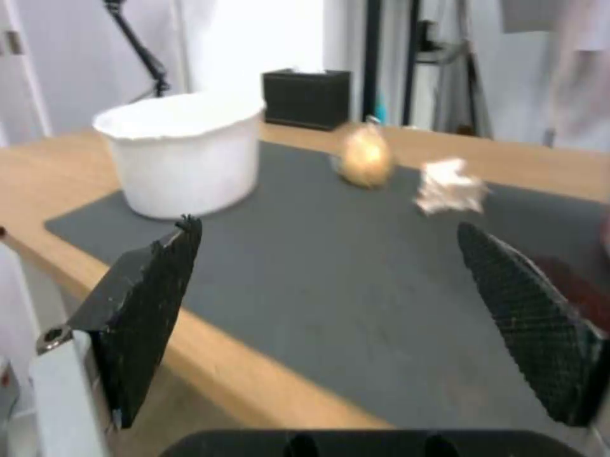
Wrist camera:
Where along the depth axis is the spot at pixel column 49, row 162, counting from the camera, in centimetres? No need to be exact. About 57 centimetres from the camera.
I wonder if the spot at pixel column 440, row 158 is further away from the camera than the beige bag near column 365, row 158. Yes
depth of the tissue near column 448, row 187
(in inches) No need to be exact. Around 16 inches.
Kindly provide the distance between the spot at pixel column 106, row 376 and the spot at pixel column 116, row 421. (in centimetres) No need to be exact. They're about 1 centimetre apart.
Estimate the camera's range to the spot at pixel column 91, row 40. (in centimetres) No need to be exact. Somewhere near 112 centimetres.
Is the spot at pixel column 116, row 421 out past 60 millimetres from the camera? Yes
